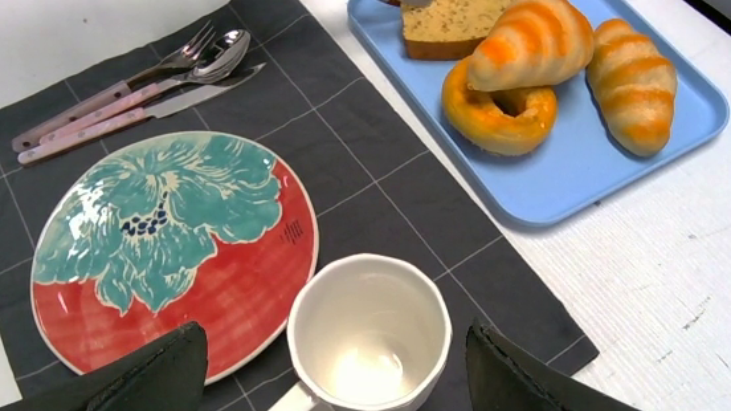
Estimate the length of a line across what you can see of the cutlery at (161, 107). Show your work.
True size ≈ 22.3 cm
Edges: (19, 159), (255, 74)
Size in the image = √((255 − 19)² + (159 − 74)²) = 251 px
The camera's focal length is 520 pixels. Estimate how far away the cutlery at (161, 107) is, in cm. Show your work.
Depth = focal length × true size / size in the image = 520 × 22.3 / 251 = 46.2 cm
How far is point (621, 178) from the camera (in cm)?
41.3
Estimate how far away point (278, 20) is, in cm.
50.5
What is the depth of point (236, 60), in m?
0.473
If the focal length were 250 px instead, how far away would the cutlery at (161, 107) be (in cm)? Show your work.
Depth = focal length × true size / size in the image = 250 × 22.3 / 251 = 22.2 cm
